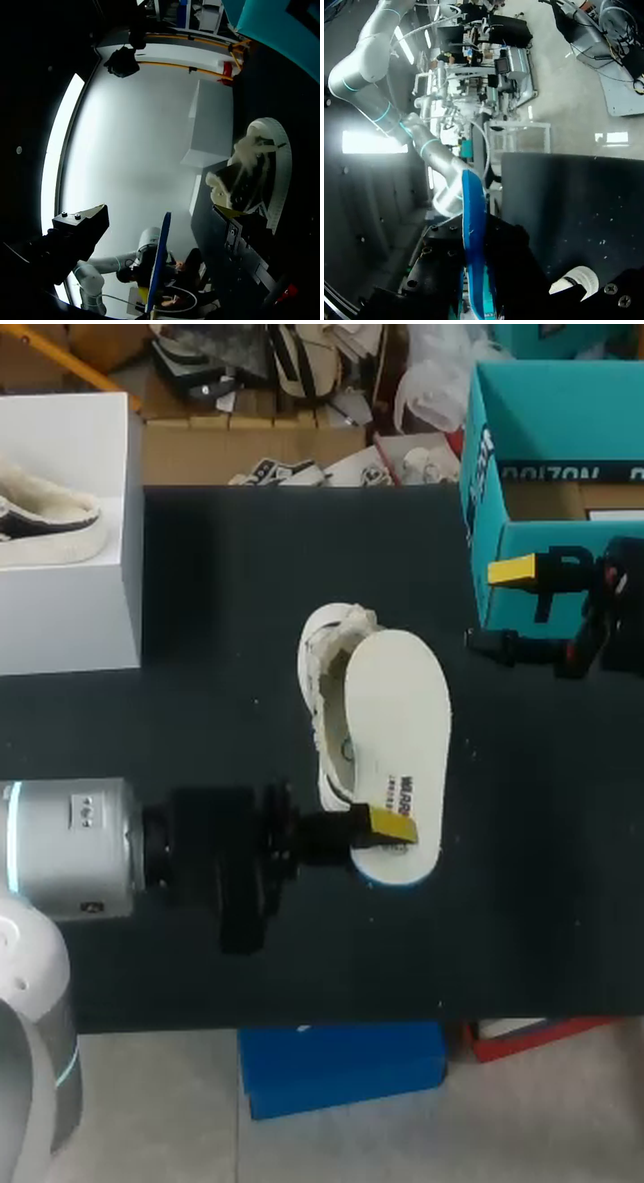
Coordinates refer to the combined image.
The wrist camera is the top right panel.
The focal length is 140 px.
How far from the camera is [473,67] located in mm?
1704

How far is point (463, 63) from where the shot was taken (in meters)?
1.861

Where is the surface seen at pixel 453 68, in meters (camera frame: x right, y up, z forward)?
(-0.397, 1.243, 1.580)

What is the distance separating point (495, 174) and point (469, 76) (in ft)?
4.709

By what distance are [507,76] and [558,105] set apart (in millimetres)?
823

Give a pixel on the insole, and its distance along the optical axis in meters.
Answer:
[470,230], 0.074 meters

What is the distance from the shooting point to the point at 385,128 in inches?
16.32

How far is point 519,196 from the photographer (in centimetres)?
44.6

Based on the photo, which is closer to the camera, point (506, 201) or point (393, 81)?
point (506, 201)

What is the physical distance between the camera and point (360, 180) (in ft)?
6.516

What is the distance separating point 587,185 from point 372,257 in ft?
12.117

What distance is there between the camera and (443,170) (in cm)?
42.5

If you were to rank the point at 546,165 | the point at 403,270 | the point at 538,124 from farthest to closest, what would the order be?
the point at 403,270, the point at 538,124, the point at 546,165

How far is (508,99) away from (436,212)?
210.5 cm

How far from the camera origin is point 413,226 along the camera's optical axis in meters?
3.848

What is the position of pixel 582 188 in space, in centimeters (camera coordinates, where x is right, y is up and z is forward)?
(15.5, -4.3, 17.9)

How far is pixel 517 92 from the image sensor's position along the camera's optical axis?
6.036ft

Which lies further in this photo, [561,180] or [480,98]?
[480,98]
